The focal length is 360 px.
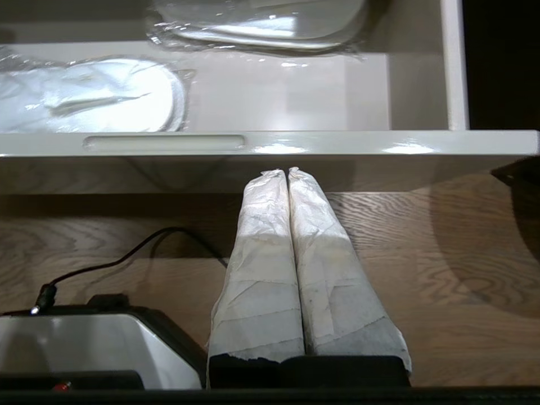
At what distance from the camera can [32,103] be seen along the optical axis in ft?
1.419

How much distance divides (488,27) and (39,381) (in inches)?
48.13

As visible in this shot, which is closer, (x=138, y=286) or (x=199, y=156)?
(x=199, y=156)

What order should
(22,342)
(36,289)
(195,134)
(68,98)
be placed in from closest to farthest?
(195,134) → (68,98) → (22,342) → (36,289)

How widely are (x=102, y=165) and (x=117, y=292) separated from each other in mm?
612

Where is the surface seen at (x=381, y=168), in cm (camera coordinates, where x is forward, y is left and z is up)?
(33.4, -10.1, 3.1)

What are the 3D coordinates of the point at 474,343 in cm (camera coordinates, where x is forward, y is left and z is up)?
(82.0, -45.8, -31.6)

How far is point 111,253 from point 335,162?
0.699 m

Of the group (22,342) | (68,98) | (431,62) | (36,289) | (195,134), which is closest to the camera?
(195,134)

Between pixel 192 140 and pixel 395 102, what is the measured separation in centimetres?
29.0

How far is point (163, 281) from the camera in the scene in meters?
0.828

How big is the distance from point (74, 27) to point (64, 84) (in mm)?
112

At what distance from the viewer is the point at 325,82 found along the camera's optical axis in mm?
483

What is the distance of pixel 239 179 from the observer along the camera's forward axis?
38.5cm

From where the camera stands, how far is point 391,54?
46.9 centimetres

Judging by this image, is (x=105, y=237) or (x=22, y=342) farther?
(x=105, y=237)

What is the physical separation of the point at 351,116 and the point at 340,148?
21.6cm

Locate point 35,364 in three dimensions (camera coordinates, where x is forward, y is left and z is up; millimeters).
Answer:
(562, 380, -262)

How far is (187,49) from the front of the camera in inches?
19.30

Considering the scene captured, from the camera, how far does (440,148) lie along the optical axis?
0.282 meters

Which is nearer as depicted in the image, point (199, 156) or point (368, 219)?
point (199, 156)

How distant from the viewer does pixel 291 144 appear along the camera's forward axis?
0.274m

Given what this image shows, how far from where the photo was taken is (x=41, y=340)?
0.566 meters
